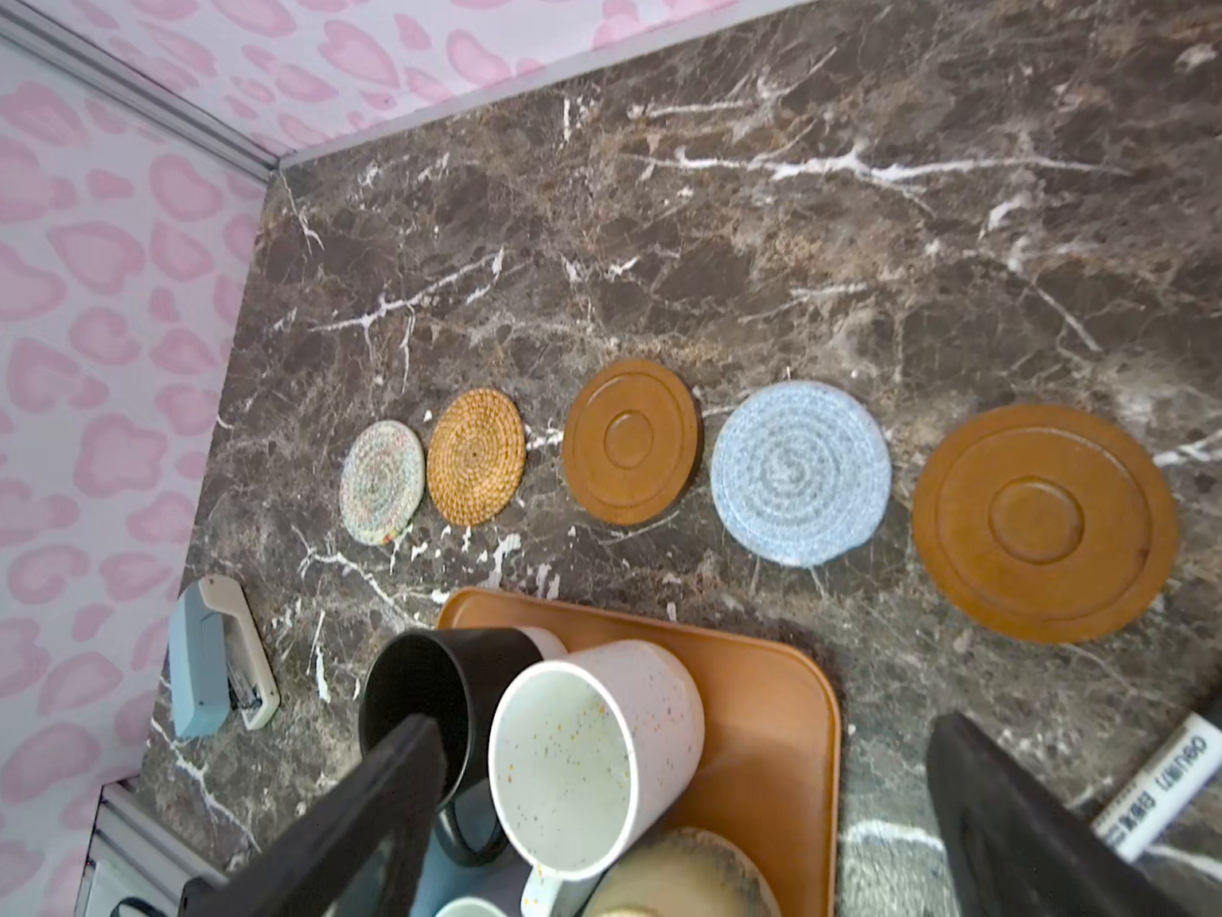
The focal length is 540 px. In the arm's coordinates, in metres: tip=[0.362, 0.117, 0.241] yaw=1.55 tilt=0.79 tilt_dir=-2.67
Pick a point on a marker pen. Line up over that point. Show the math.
Marker pen: at (1186, 762)
Where the gripper would land: (861, 625)
Offset right in the picture ~ 0.129 m
Offset up in the picture ~ -0.044 m
Picture right, in the arm's axes = (cos(yaw), sin(yaw)) = (cos(1.55), sin(1.55)) = (0.021, 1.000)
Picture up, in the arm's axes = (-sin(yaw), cos(yaw)) = (-1.000, 0.021)
Move = offset right * picture right + offset up * picture up = 0.129 * (0.021, 1.000) + (-0.044) * (-1.000, 0.021) = (0.047, 0.128) m
Goal = tip + move = (0.362, 0.117) + (0.047, 0.128) = (0.409, 0.245) m
Distance to move = sqrt(0.047**2 + 0.128**2) = 0.136 m
Already lined up (within 0.02 m)? 0.136 >= 0.02, so no
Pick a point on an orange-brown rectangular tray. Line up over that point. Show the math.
Orange-brown rectangular tray: at (761, 795)
Where the gripper would land: (861, 625)
Offset right in the picture ~ -0.060 m
Offset up in the picture ~ -0.089 m
Picture right, in the arm's axes = (cos(yaw), sin(yaw)) = (cos(1.55), sin(1.55)) = (0.021, 1.000)
Picture up, in the arm's axes = (-sin(yaw), cos(yaw)) = (-1.000, 0.021)
Move = offset right * picture right + offset up * picture up = -0.060 * (0.021, 1.000) + (-0.089) * (-1.000, 0.021) = (0.088, -0.062) m
Goal = tip + move = (0.362, 0.117) + (0.088, -0.062) = (0.450, 0.055) m
Distance to move = sqrt(0.088**2 + (-0.062)**2) = 0.108 m
Already lined up (within 0.02 m)? 0.108 >= 0.02, so no
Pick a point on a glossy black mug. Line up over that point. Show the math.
Glossy black mug: at (427, 669)
Where the gripper would land: (861, 625)
Offset right in the picture ~ -0.255 m
Offset up in the picture ~ -0.031 m
Picture right, in the arm's axes = (cos(yaw), sin(yaw)) = (cos(1.55), sin(1.55)) = (0.021, 1.000)
Picture up, in the arm's axes = (-sin(yaw), cos(yaw)) = (-1.000, 0.021)
Move = offset right * picture right + offset up * picture up = -0.255 * (0.021, 1.000) + (-0.031) * (-1.000, 0.021) = (0.026, -0.256) m
Goal = tip + move = (0.362, 0.117) + (0.026, -0.256) = (0.388, -0.139) m
Distance to move = sqrt(0.026**2 + (-0.256)**2) = 0.257 m
Already lined up (within 0.02 m)? 0.257 >= 0.02, so no
